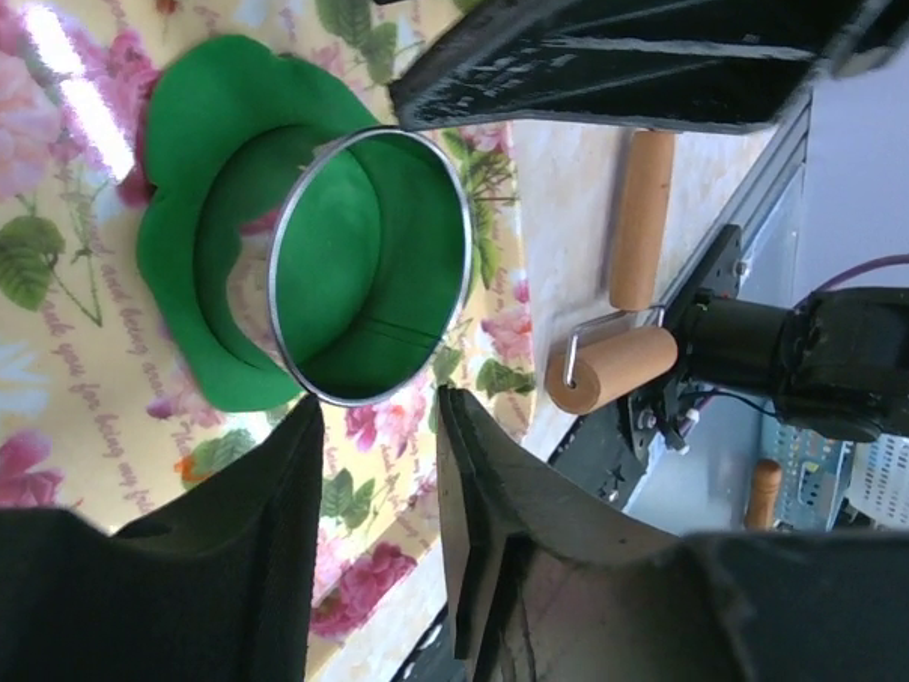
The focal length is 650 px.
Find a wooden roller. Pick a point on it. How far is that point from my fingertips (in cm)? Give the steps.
Where the fingertips would meet: pixel (388, 405), depth ≈ 14.9 cm
Wooden roller: pixel (619, 362), depth ≈ 33.1 cm
Ahead = object depth − fingertip depth = 33.1 − 14.9 = 18.2 cm
Right of the fingertips ≈ 11.8 cm
Down from the fingertips ≈ 0.2 cm
Straight-line distance = √(ahead² + right² + down²) = √(18.2² + 11.8² + 0.2²) = 21.7 cm
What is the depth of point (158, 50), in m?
0.142
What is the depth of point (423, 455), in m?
0.256
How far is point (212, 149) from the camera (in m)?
0.153
